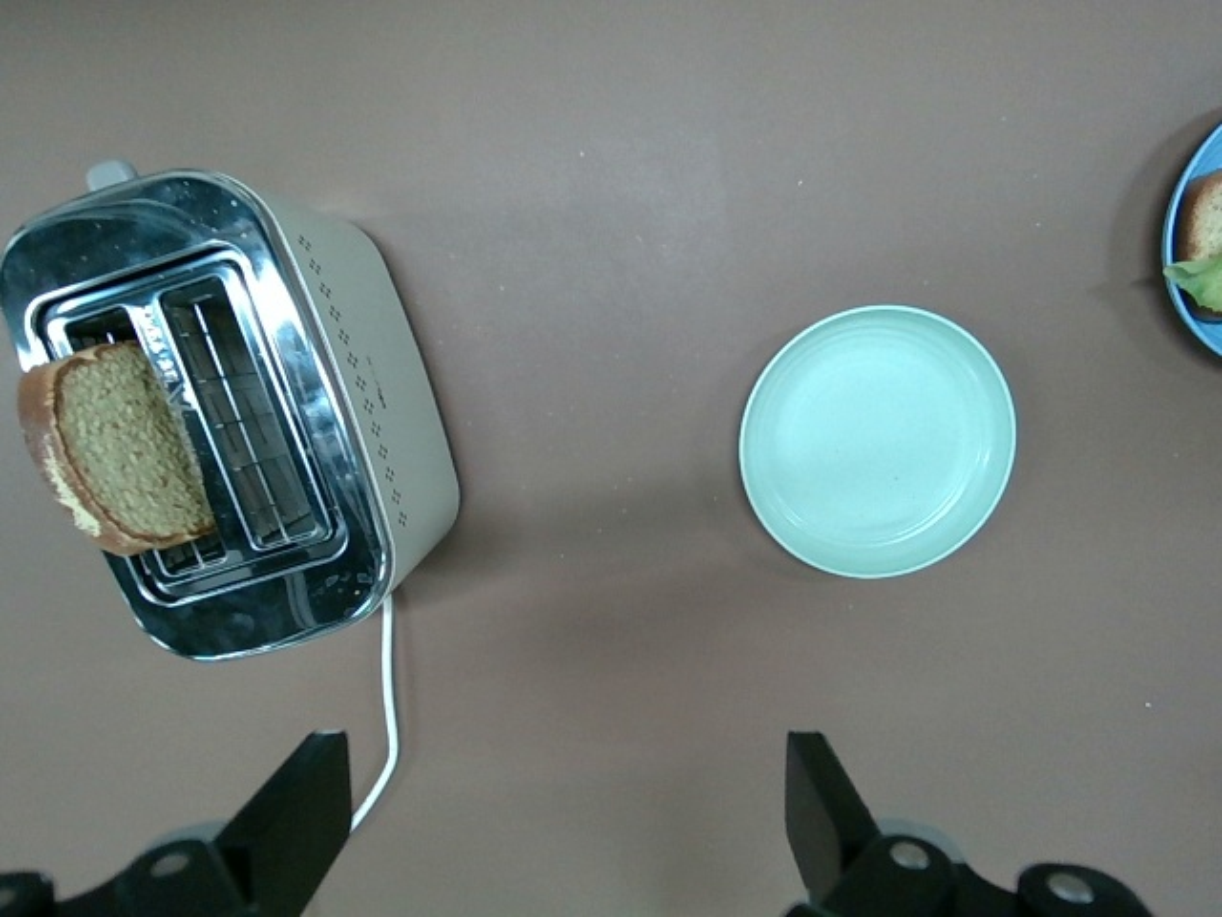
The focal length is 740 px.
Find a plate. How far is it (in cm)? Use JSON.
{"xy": [881, 434], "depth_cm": 55.0}
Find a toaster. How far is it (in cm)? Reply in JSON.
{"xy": [260, 306], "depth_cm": 36.7}
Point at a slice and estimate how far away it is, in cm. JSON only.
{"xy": [111, 453], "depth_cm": 35.8}
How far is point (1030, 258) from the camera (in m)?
0.531
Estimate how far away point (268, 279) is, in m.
0.365
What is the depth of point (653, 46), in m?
0.511
